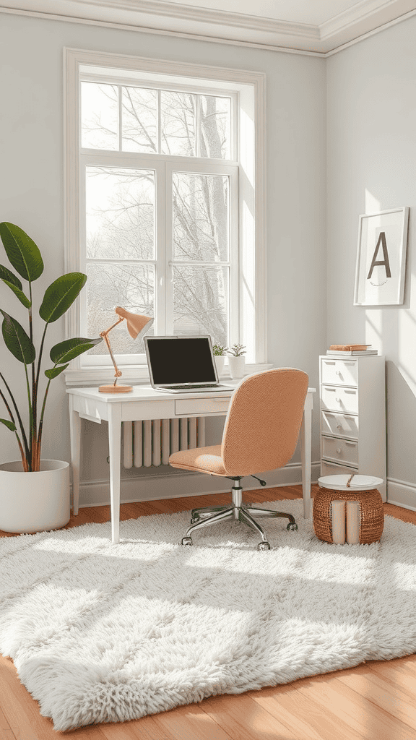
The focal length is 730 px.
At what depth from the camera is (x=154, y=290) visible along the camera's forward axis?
4.53 m

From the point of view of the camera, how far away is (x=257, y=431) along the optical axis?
332 centimetres

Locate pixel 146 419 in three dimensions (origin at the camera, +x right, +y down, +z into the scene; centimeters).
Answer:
(-30, 24, 358)

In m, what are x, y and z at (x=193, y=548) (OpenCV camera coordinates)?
(-0.07, 0.83, 3.38)

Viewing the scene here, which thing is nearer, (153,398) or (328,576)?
(328,576)

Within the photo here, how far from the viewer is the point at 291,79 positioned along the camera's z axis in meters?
4.77

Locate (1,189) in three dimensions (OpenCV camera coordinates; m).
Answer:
(-1.14, -0.99, 4.01)

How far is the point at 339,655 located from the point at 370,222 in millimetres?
2936

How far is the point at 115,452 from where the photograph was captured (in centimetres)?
349

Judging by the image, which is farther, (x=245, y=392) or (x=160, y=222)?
(x=160, y=222)

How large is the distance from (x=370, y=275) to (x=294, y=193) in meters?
0.81

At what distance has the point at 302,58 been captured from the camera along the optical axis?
4801 millimetres

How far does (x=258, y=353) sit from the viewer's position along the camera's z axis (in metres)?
4.70

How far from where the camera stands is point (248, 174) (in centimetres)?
470

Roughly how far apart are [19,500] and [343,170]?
289 cm

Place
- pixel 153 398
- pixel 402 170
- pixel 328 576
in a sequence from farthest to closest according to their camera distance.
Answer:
pixel 402 170, pixel 153 398, pixel 328 576

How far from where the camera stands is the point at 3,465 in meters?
3.91

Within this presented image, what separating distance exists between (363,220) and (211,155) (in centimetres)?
107

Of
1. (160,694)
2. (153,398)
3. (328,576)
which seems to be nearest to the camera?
(160,694)

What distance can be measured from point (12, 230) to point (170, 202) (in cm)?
117

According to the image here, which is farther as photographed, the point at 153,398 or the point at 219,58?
the point at 219,58

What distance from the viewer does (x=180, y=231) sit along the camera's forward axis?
4.61 metres

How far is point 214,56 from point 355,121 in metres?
0.98
